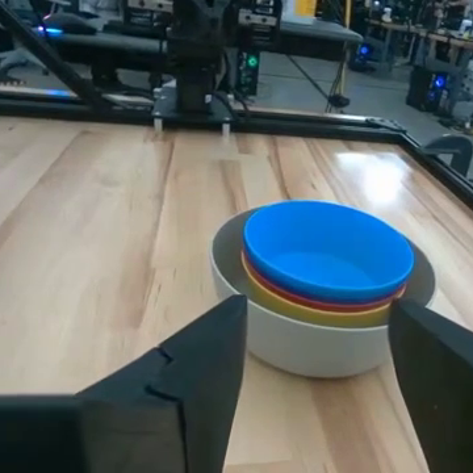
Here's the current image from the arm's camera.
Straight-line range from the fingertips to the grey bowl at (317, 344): 14.6cm.
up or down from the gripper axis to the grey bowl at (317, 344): Down.
